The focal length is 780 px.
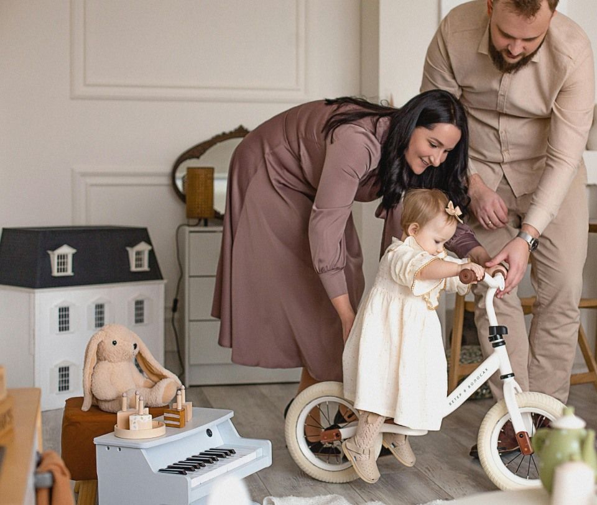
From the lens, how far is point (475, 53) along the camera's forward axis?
90.0 inches

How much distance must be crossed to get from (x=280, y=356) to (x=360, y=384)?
38 cm

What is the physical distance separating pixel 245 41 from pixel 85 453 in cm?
230

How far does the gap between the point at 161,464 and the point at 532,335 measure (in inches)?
50.5

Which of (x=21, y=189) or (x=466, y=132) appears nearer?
(x=466, y=132)

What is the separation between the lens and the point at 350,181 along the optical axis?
2.00 m

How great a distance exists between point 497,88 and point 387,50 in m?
1.26

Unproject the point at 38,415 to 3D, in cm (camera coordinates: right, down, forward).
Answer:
(-43, 27, 130)

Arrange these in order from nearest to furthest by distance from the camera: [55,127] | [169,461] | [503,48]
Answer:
[169,461] < [503,48] < [55,127]

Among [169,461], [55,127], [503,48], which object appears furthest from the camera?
[55,127]

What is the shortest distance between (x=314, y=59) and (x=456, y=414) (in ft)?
5.90

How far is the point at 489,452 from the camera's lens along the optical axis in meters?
1.97

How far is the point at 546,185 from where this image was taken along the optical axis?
2.16 meters

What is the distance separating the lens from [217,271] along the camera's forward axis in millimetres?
2395

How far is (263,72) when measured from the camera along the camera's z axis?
367cm

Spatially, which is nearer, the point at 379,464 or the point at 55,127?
the point at 379,464

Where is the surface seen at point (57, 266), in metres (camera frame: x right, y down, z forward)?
(-0.91, 0.05, 2.97)

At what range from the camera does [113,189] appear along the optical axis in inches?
141

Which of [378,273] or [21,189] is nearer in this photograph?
[378,273]

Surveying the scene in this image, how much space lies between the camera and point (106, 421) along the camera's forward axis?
6.29ft

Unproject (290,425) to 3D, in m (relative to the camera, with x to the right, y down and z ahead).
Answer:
(-0.02, 0.47, 2.14)

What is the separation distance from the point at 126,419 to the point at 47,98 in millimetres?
2154

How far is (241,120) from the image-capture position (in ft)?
12.0
